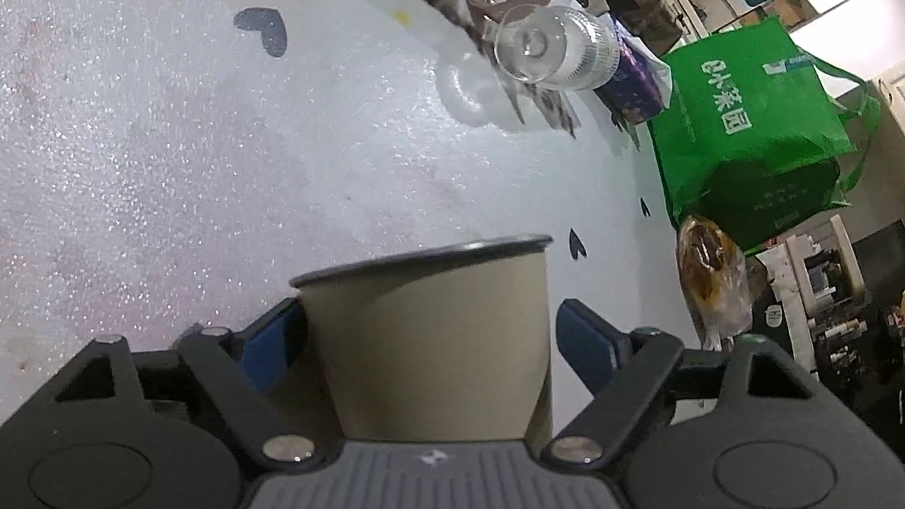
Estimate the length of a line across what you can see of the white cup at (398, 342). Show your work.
Real span: about 6.3 cm
Endpoints: (316, 346), (549, 336)
Apparent span = sqrt((549 - 316)^2 + (346 - 336)^2) = 233 px
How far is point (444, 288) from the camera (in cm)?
10.9
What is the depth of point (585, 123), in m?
0.45
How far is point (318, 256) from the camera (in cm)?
17.3
